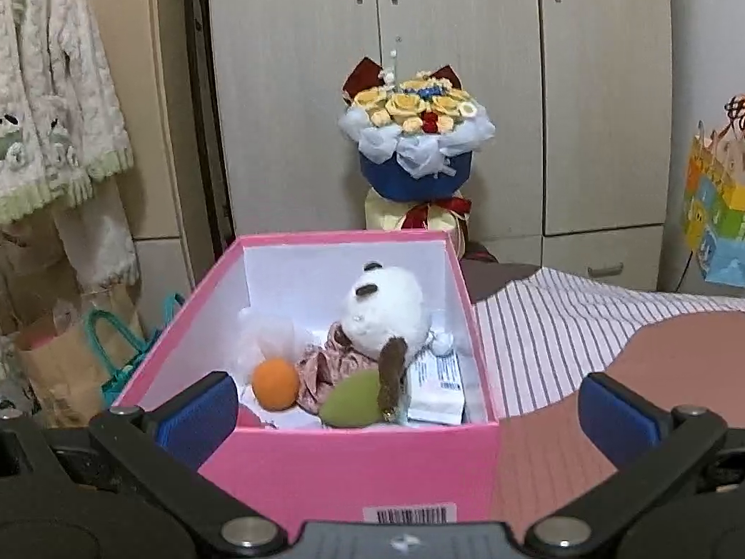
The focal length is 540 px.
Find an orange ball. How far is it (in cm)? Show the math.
Position in the image: (273, 382)
Opposite edges: (267, 358), (285, 410)
Size in the image = √((285 - 267)² + (410 - 358)²) = 55 px
Real size ≈ 4.5 cm
Depth = focal length · real size / size in the image = 540 · 4.5 / 55 = 44.2 cm
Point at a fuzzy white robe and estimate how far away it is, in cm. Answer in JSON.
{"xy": [3, 99], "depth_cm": 74.3}
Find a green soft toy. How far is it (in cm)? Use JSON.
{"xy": [353, 409], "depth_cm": 34.7}
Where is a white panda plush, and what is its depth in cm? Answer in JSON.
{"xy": [387, 309], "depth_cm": 40.0}
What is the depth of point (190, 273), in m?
1.30
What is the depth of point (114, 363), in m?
1.05
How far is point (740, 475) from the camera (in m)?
0.08
